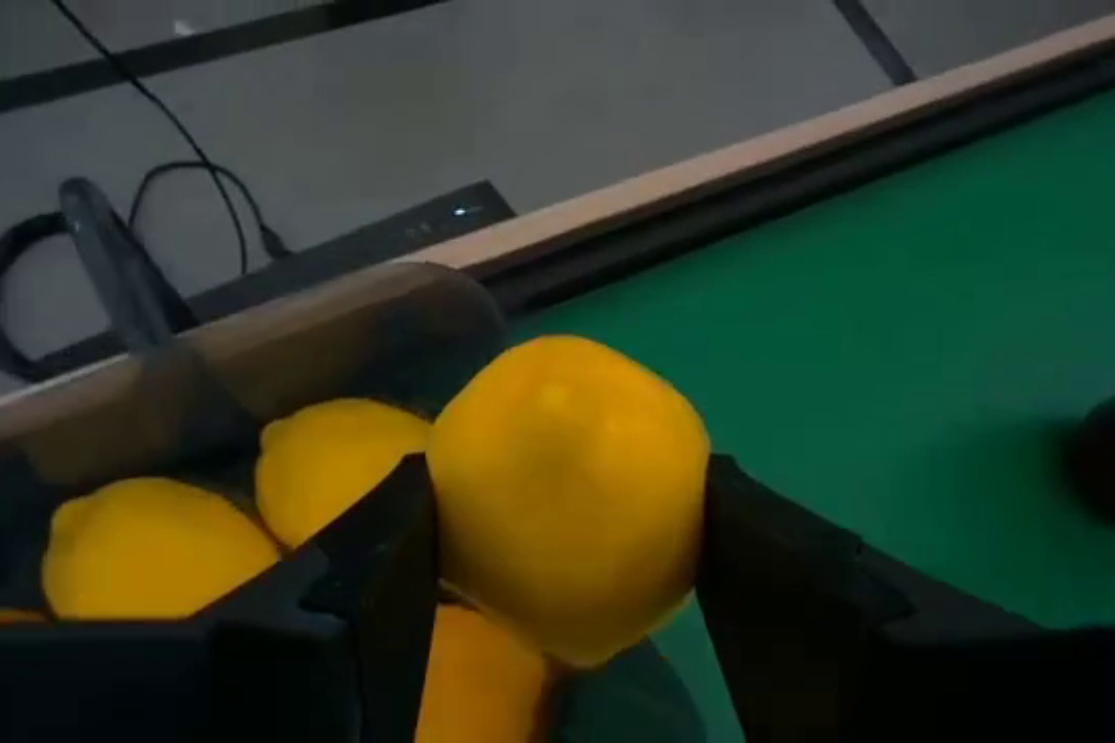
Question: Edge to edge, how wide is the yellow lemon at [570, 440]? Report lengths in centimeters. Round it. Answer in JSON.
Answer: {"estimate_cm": 4}

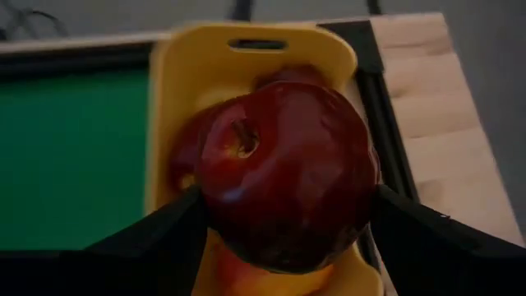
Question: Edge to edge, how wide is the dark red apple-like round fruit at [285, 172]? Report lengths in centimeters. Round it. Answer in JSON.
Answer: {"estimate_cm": 6}

